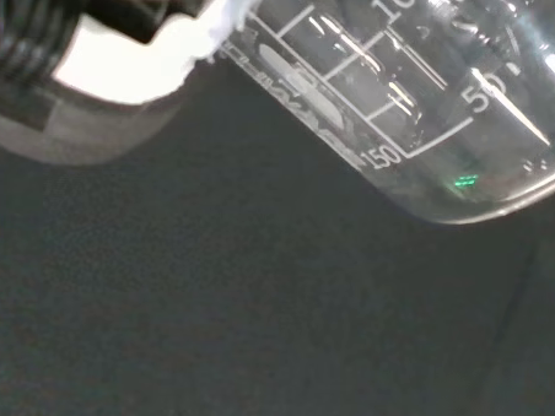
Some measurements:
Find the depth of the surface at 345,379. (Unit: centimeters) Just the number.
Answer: 30.8
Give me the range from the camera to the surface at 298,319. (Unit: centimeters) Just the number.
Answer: 29.7
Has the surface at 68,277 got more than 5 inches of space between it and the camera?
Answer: Yep.
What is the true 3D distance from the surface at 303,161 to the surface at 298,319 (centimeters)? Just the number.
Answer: 6.3
